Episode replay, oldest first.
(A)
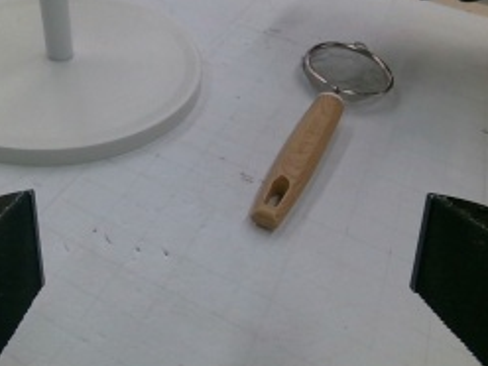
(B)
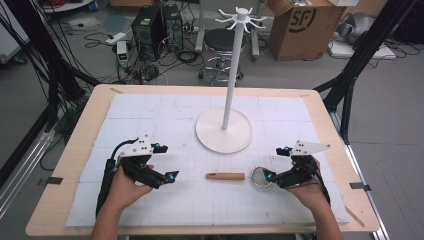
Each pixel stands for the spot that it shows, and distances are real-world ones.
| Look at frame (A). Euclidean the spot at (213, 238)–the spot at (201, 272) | 0.022 m |
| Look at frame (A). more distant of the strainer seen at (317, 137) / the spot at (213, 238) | the strainer seen at (317, 137) |
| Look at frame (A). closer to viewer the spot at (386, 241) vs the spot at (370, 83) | the spot at (386, 241) |
